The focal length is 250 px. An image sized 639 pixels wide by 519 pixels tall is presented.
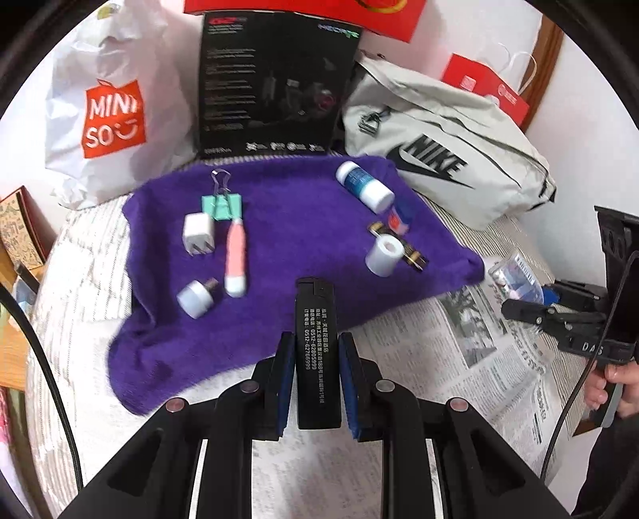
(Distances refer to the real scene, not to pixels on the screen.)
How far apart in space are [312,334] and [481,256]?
0.326 meters

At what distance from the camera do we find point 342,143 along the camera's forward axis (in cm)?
39.4

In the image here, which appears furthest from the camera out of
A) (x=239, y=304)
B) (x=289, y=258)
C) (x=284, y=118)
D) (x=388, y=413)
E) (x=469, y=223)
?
(x=469, y=223)

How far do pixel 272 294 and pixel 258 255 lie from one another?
44mm

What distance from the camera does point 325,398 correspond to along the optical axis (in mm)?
102

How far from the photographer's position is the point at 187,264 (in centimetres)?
20.4

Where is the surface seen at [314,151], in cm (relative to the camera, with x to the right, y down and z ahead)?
(-0.2, -20.4, 36.0)

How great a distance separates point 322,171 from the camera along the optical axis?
304 millimetres

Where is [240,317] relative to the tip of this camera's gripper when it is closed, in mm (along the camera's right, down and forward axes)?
(-60, -3, 57)

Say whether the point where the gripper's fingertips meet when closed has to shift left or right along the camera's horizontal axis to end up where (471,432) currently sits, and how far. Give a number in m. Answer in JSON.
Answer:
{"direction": "right", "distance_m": 0.046}

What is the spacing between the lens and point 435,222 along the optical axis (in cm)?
26.9

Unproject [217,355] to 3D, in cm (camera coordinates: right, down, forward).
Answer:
(-6.6, 5.2, 14.9)

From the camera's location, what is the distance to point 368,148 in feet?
1.128

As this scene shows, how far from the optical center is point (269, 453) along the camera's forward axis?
136 millimetres

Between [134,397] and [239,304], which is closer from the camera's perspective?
[134,397]

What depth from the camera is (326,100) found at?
0.285 meters

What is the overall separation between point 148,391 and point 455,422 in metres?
0.177

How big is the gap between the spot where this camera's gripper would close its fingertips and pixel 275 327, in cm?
3.8

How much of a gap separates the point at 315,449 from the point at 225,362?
0.295ft

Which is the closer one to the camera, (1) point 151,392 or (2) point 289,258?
(1) point 151,392

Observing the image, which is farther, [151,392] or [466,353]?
[466,353]

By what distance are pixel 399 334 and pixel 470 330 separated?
96 mm

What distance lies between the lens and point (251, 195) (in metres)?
0.273

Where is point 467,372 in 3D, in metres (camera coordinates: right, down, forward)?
(0.152, 0.095, 0.198)

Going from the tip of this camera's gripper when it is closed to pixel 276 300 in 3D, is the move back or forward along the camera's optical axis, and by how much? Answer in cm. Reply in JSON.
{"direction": "forward", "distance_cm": 7.2}

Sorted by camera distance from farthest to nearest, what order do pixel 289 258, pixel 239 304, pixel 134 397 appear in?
pixel 289 258, pixel 239 304, pixel 134 397

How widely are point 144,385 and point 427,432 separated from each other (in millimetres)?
163
